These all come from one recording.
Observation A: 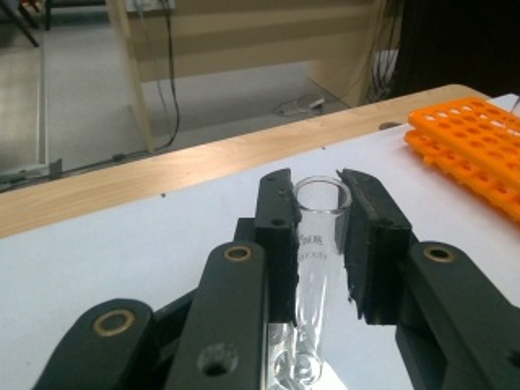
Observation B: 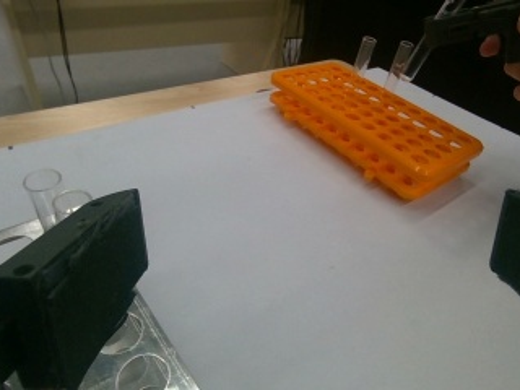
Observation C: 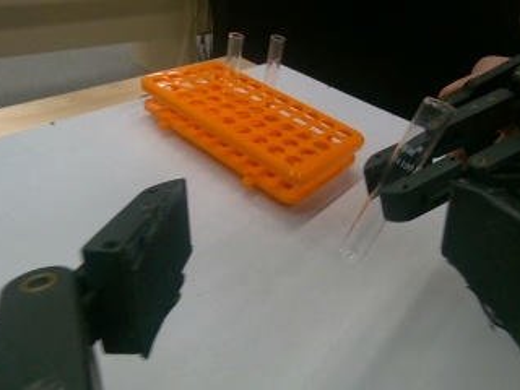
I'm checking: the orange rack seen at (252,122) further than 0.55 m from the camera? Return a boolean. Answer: False
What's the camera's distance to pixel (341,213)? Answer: 0.35 m.
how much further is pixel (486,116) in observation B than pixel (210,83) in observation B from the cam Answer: 0.47 m.
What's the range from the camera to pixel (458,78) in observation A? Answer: 1.30 m.
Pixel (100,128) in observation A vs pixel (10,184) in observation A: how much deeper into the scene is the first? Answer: 0.36 m.
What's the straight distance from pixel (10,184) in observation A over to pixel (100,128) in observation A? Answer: 0.50 m.
